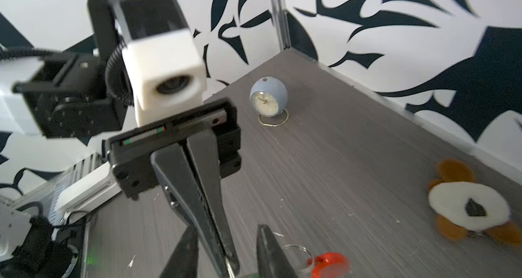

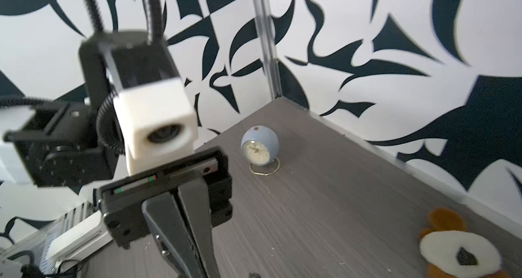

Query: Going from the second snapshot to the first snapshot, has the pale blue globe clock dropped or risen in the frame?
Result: Risen
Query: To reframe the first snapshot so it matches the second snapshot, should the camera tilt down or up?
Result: Up
